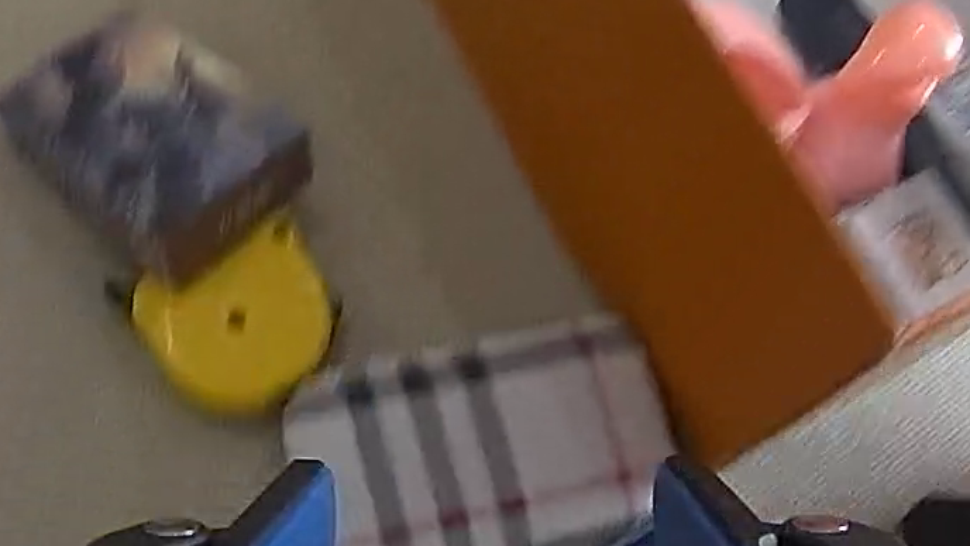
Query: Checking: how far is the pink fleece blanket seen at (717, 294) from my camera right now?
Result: I don't see a pink fleece blanket.
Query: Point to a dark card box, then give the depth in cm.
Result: (158, 137), 28.9 centimetres
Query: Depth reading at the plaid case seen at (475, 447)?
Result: Approx. 28.4 centimetres
